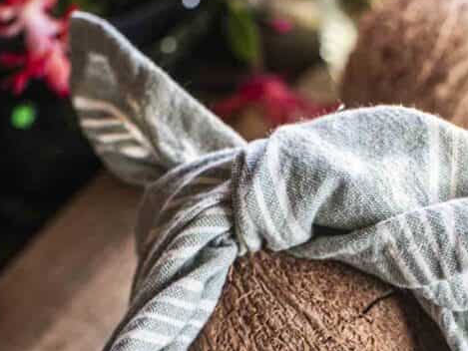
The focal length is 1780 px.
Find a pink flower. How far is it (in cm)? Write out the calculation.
Position in the image: (271, 101)
Endpoints: (218, 101), (332, 107)
Span in pixels = sqrt((332 - 218)**2 + (107 - 101)**2) = 114 px
Physical span ~ 5.4 cm
Distance from the camera = focal length * physical span / span in pixels = 1780 * 5.4 / 114 = 84.3 cm
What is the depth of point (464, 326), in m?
0.590
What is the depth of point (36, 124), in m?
0.825
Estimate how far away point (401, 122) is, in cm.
58.8
